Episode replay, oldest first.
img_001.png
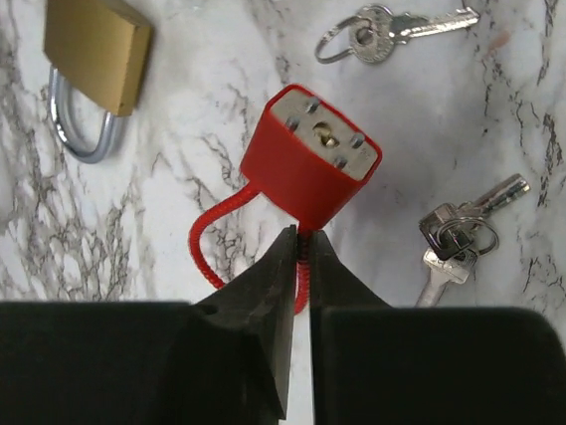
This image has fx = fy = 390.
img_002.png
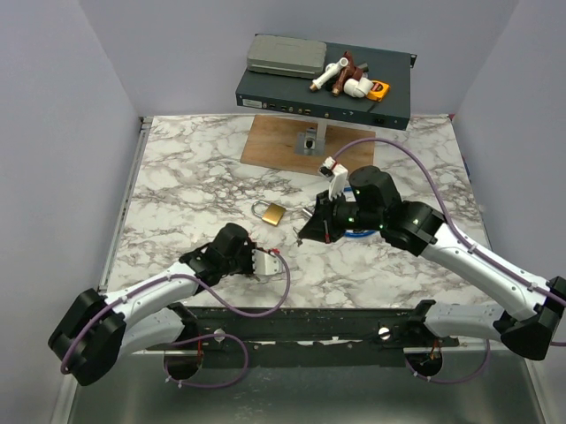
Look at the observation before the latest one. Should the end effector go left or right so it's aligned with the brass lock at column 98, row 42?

My answer: left.

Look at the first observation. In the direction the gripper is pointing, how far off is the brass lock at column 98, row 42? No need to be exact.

That'd be 0.10m.

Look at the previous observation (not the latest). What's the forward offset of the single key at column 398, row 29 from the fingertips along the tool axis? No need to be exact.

0.05m ahead.

